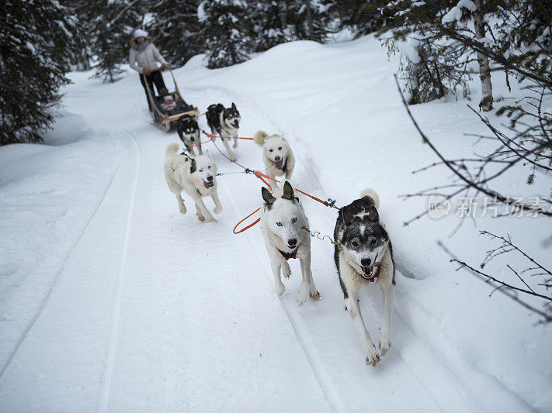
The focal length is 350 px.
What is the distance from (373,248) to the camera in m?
2.47

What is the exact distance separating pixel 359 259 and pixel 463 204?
142 centimetres

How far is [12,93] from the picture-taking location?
963cm

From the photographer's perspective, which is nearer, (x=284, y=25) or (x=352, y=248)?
(x=352, y=248)

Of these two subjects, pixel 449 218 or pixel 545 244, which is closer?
pixel 545 244

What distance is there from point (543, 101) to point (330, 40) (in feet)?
68.6

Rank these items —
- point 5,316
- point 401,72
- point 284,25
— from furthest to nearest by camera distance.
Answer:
point 284,25, point 401,72, point 5,316

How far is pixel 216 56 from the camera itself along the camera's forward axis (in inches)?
706

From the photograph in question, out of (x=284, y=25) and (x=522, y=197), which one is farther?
(x=284, y=25)

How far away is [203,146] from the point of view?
936 cm

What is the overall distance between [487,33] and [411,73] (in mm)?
4929

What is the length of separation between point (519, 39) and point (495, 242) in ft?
11.1

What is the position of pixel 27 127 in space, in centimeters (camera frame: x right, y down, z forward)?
(-872, -278, 1257)

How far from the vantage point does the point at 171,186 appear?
18.6 feet

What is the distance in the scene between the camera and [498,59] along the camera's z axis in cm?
166

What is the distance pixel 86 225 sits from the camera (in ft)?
19.6

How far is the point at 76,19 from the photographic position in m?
11.2

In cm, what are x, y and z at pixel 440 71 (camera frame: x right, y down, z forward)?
(291, -238, 602)

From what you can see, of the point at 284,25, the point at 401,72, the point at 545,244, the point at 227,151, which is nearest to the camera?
the point at 545,244

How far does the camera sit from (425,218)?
3352 millimetres

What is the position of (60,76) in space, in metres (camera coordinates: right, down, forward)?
(-6.74, -4.10, 11.19)

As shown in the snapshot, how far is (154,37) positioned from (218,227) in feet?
61.5

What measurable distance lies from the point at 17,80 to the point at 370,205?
1045 centimetres
